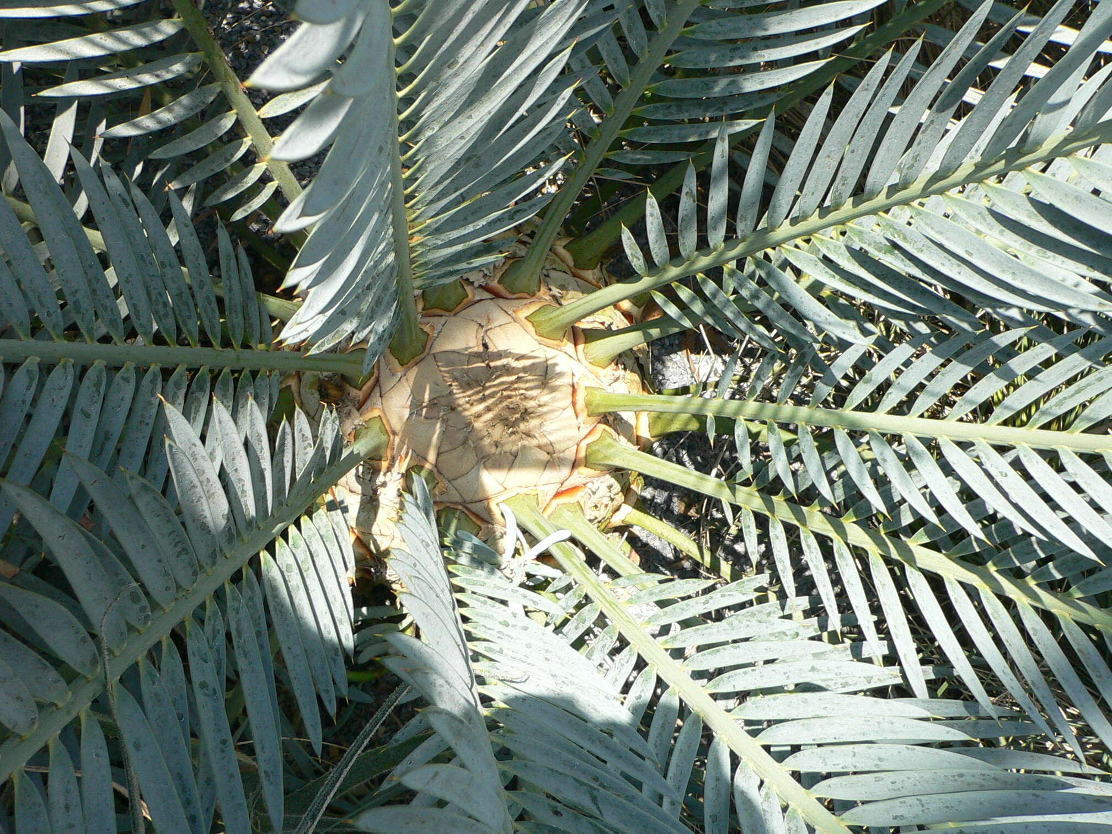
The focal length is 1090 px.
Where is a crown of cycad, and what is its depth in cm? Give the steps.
Position in the image: (493, 408)
Edge pixels: (379, 377), (591, 435)
Size in the image = √((591 - 379)² + (435 - 377)²) = 220 px
Actual size ≈ 23.0 cm
Distance from the camera = focal length × actual size / size in the image = 1090 × 23.0 / 220 = 114.0 cm
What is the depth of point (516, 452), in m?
1.15
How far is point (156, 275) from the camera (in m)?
1.00
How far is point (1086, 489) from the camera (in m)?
0.96
